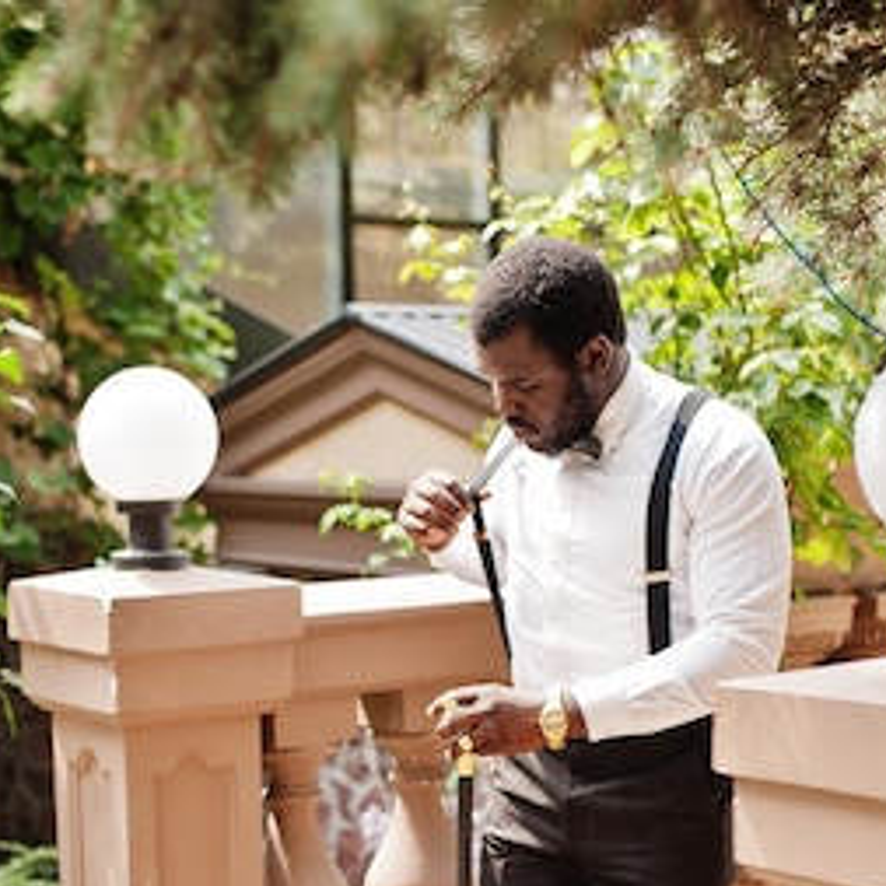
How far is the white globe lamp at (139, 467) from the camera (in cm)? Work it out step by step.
Edge pixels: (147, 365), (147, 569)
Real size ≈ 37.8 cm
Size in pixels = 569 - 365 = 204 px
Focal length ≈ 2140 px
Distance = focal length · real size / size in pixels = 2140 · 37.8 / 204 = 396.5 cm
